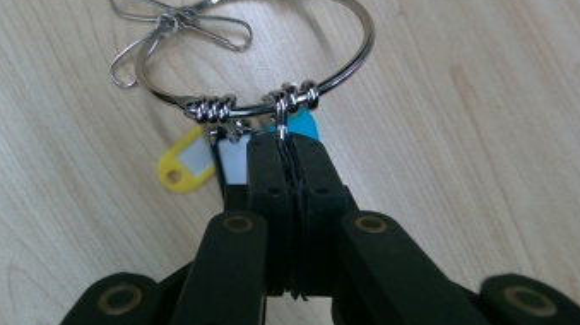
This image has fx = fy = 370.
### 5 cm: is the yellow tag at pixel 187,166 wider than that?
No.

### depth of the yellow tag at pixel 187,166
16.7 cm from the camera.

